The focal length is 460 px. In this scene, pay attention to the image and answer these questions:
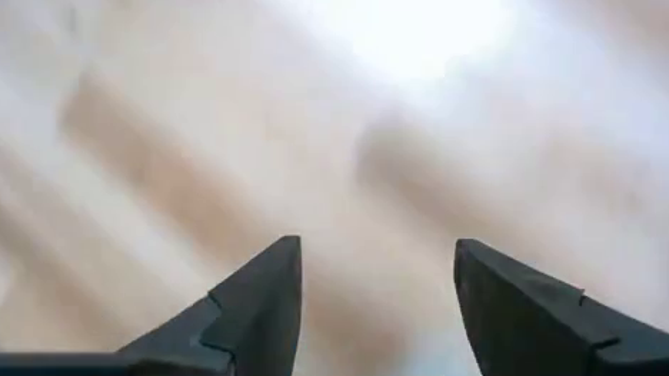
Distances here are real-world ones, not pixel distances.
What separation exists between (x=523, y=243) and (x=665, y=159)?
76mm

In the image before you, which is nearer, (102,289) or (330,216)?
(330,216)

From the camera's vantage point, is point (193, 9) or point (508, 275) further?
point (193, 9)

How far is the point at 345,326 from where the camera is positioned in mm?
258

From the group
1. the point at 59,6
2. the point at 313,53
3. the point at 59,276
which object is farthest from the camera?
the point at 59,276

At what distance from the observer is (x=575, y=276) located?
23.1 cm

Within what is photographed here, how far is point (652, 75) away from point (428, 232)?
0.128 m

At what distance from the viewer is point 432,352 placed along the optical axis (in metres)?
0.250

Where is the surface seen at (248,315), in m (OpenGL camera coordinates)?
(-0.013, -0.019, -0.069)

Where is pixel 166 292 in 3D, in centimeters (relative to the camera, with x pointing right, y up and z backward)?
(-9.9, -6.1, -27.5)

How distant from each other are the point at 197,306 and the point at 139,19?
0.232 metres

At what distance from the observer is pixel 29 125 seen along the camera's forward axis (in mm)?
277

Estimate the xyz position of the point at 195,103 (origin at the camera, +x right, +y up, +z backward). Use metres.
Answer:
(-0.077, 0.047, -0.256)

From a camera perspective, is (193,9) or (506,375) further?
(193,9)

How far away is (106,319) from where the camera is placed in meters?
0.286

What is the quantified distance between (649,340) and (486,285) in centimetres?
2.9

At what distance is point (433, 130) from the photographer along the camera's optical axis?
0.234 metres

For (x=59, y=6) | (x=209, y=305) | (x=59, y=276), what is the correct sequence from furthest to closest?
(x=59, y=276)
(x=59, y=6)
(x=209, y=305)

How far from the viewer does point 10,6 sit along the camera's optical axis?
0.269m

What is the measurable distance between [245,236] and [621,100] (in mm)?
203

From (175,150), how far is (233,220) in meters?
0.052

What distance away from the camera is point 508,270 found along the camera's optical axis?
3.33 inches

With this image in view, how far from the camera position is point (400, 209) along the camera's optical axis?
0.243 m
